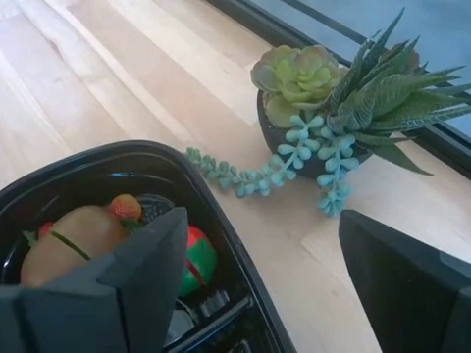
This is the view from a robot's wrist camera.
Determine the vector, in cm, from the camera's origin to the green spiky potted plant, with components along x right, y down, z forward.
Answer:
(6.3, -4.2, 20.2)
Measured from the camera, what are the coordinates of the black oval tupperware along x right, y down, z forward? Please use cm.
Answer:
(-7.7, -0.6, 23.5)
